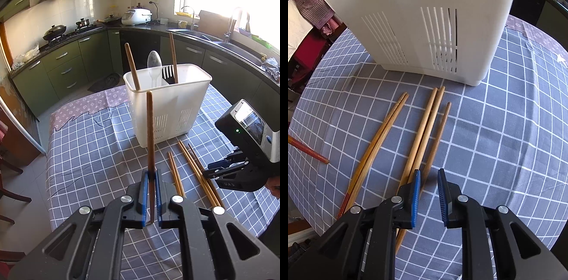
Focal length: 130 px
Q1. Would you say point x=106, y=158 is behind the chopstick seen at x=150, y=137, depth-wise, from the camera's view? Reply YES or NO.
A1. YES

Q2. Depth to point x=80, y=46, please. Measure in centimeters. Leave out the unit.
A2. 115.2

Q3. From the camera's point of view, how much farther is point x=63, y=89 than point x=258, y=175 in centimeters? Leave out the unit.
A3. 130.1

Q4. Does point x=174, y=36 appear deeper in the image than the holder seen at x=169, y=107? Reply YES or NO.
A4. YES

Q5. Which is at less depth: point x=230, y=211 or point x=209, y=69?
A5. point x=230, y=211

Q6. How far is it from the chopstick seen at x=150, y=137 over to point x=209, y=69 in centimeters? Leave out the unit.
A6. 87.7

